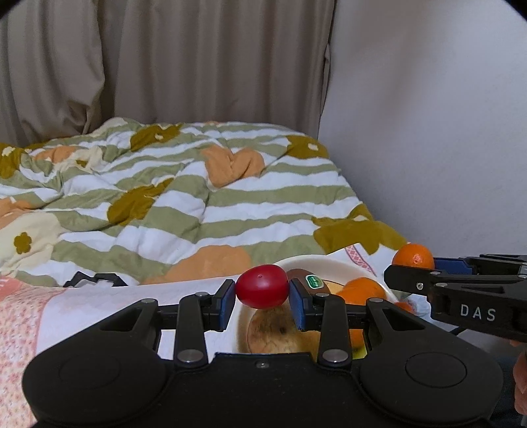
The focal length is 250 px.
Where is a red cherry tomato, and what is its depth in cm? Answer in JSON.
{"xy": [262, 287], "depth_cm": 14.4}
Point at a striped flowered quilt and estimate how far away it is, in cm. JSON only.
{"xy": [161, 202], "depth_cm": 57.7}
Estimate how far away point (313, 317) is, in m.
0.104
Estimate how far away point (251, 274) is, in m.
0.151
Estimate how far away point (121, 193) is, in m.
0.639
